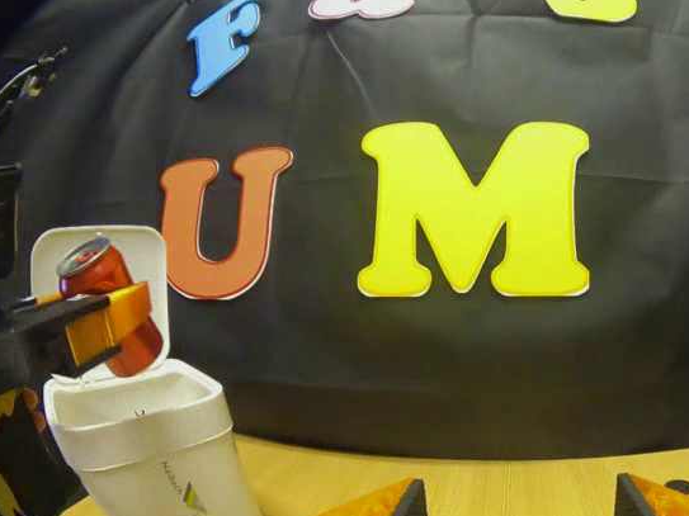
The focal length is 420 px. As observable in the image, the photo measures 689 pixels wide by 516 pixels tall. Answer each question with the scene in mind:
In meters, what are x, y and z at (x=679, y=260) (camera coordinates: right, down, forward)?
(0.518, -0.011, 0.481)

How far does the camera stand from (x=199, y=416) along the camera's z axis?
363 millimetres

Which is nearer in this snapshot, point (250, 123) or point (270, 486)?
point (270, 486)

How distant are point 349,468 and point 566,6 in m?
1.098

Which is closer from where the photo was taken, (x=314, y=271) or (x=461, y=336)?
(x=461, y=336)

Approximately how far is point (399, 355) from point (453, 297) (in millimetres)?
143

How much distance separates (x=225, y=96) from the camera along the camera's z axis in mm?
851

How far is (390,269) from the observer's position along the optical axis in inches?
25.56

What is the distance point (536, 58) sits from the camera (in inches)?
23.91

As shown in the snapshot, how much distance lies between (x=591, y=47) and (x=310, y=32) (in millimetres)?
583

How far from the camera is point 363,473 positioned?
626mm

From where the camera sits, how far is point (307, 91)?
759 millimetres

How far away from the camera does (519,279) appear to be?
57.3cm

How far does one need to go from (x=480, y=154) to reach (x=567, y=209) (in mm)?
175

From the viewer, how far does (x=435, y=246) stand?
62.3 cm

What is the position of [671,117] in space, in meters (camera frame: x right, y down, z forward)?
(0.524, -0.313, 0.503)

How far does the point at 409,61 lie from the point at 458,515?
2.858 ft

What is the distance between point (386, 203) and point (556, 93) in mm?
362

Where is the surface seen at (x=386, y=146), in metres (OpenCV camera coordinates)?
(0.058, -0.212, 0.671)

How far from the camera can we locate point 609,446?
20.83 inches
